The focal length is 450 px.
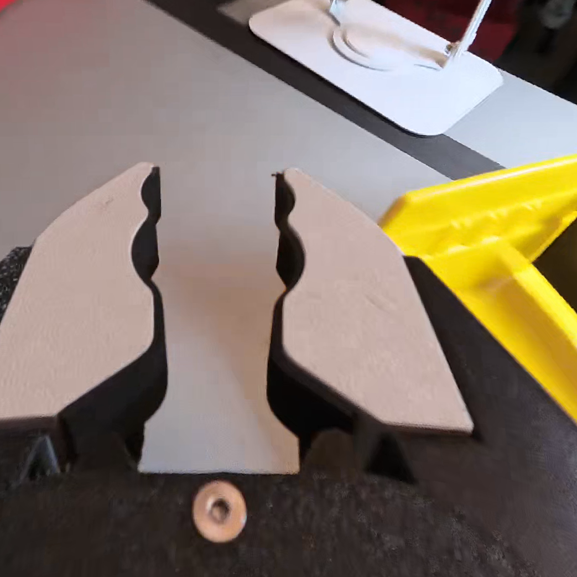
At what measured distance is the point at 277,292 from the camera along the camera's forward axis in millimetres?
276

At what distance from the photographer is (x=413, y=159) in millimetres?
363

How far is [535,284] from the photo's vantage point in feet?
1.031

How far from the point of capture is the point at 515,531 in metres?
0.064

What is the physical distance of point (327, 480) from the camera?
59 millimetres

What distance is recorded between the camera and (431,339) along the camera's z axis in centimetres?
8.3

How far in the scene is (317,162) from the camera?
1.108ft

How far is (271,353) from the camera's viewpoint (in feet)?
0.258
